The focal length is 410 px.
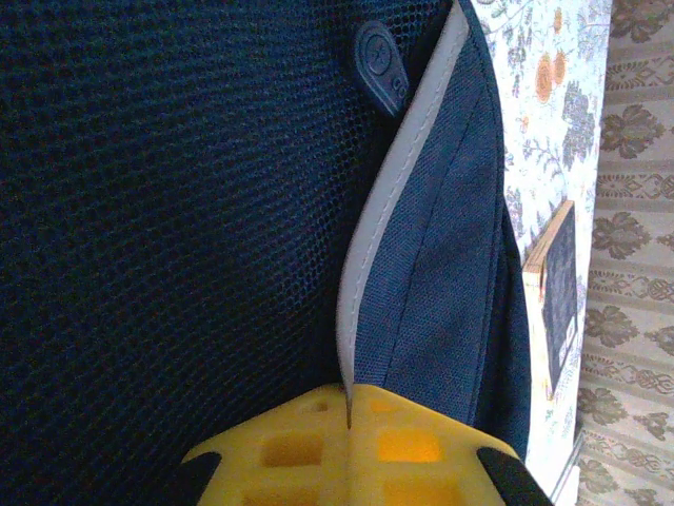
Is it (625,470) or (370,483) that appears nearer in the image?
(370,483)

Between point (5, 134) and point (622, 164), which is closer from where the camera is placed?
point (5, 134)

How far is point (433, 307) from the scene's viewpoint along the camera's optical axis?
0.123 meters

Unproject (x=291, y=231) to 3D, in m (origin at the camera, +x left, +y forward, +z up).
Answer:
(0.010, 0.083, 0.005)

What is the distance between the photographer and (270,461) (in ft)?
0.226

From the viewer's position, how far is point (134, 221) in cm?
6.2

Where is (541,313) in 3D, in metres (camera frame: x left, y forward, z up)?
(-0.185, 0.375, -0.055)

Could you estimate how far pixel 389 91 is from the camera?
9.6 centimetres

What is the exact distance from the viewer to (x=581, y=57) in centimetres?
41.2

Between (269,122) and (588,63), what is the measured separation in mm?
479

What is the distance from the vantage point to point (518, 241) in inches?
13.76

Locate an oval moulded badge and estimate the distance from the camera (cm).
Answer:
(380, 66), 9.4 cm

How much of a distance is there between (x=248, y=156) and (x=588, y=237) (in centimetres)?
56.4

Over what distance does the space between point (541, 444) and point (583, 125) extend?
378 millimetres

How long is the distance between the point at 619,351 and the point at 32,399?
0.733 m

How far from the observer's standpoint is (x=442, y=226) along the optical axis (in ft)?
0.419

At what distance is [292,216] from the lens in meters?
0.083

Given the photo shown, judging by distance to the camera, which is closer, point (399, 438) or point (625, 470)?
point (399, 438)

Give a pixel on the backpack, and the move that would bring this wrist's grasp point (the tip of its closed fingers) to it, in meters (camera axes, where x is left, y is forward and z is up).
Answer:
(158,211), offset (0.031, -0.029, 0.041)
